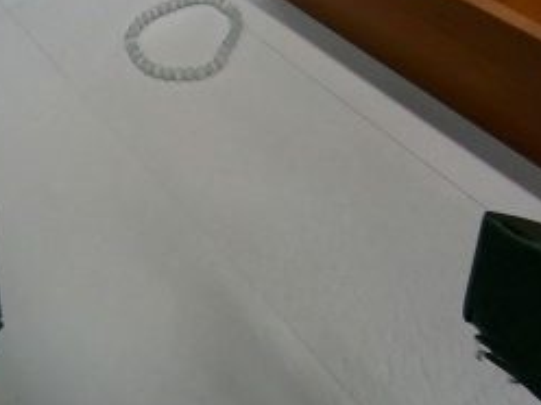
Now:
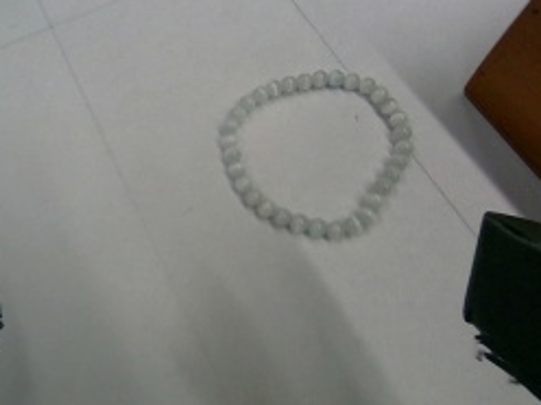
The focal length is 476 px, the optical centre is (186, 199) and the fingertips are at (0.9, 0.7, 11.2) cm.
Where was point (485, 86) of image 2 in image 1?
out of view
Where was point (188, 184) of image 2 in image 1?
[110, 71]
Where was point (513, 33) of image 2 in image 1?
out of view
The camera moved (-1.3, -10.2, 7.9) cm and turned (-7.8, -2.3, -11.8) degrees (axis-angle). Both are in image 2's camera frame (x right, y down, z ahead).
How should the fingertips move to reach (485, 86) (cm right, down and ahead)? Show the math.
Same point in image 1: out of view, so can't triangulate
Depth by eye ≈ 15.6 cm
Right of the camera = (x - centre x) × depth / focal length = (485 - 186) × 15.6 / 476 = 9.8 cm
Down from the camera = (y - centre y) × depth / focal length = (86 - 199) × 15.6 / 476 = -3.7 cm
From the fingertips = (right, down, depth) - fingertips = (9.8, -3.7, 15.6) - (0.9, 0.7, 11.2) = (8.9, -4.4, 4.4) cm
Between the fingers? no
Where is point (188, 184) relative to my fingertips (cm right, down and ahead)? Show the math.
Same point in image 1: (110, 71)
Lens distortion: small
With the camera's turn undone = (110, 71) rotated by (7.8, 2.3, 11.8) degrees = (162, -12)
Shift in y = -12 - 184 = -196 px
Pixels from centre = -12 - 199 = -211 px
Depth = (focal length × move down - pixels from centre × move ahead) / shift = (476 × (-10.2) - (-211) × 7.9) / (-196) = (-4855.2 - (-1666.9)) / (-196) = -3188.3 / (-196) = 16.3 cm
Right of the camera = (x - centre x) × depth / focal length = (188 - 186) × 16.3 / 476 = 0.1 cm
Down from the camera = (y - centre y) × depth / focal length = (184 - 199) × 16.3 / 476 = -0.5 cm
From the fingertips = (right, down, depth) - fingertips = (0.1, -0.5, 16.3) - (0.9, 0.7, 11.2) = (-0.8, -1.2, 5.1) cm
Between the fingers? no
